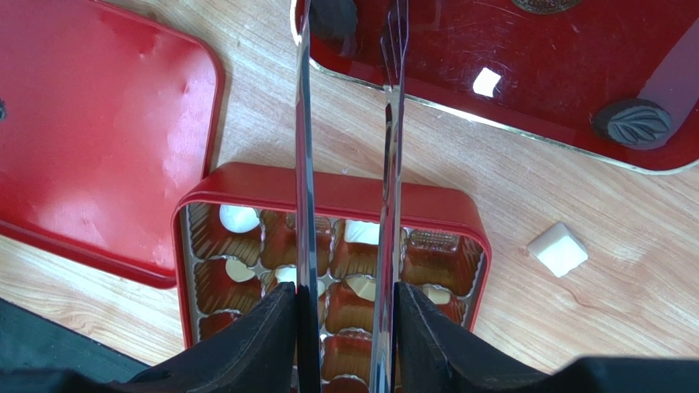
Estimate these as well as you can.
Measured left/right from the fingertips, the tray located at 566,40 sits 119 mm to the right.
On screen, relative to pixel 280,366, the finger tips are higher.
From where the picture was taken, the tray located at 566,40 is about 231 mm away.
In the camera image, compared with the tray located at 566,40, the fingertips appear lower.
